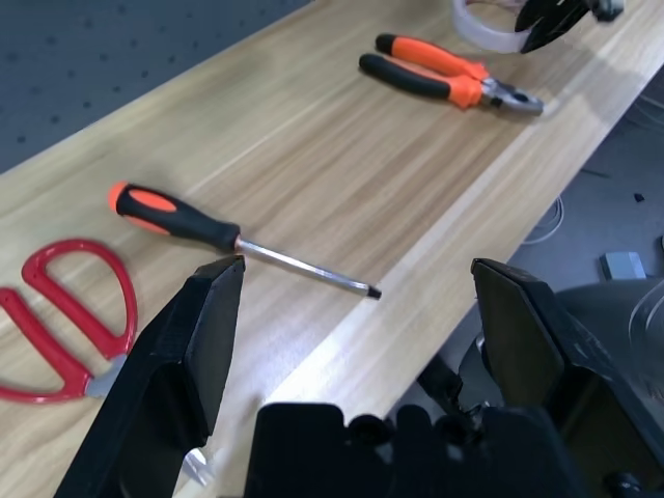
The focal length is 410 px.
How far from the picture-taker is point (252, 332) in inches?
9.37

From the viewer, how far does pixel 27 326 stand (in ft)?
0.742

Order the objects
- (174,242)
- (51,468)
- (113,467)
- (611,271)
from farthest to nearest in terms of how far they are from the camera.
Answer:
(611,271) > (174,242) > (51,468) > (113,467)

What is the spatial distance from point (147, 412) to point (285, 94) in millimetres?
302

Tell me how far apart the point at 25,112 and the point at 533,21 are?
38.4cm

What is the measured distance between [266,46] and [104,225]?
0.686 ft

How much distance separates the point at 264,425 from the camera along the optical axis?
6.1 cm

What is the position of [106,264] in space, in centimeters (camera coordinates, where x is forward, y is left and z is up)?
(25.2, 13.8, -0.9)

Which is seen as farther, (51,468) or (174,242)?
(174,242)

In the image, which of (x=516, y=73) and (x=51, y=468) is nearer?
(x=51, y=468)

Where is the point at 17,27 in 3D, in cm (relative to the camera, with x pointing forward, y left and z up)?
(23.1, 17.6, 12.5)

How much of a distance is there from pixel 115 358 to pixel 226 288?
0.498 feet

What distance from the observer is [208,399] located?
92 mm

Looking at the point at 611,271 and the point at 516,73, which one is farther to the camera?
the point at 611,271

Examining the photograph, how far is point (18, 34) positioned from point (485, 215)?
12.19 inches

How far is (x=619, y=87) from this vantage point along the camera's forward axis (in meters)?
0.372

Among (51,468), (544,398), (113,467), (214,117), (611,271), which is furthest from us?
(611,271)

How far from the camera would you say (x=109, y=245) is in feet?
0.848

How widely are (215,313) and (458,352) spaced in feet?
2.666

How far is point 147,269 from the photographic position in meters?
0.253

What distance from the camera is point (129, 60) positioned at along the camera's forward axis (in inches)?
11.50

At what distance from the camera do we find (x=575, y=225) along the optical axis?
1045 mm

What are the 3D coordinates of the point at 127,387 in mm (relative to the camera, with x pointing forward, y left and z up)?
(73, 36, -25)
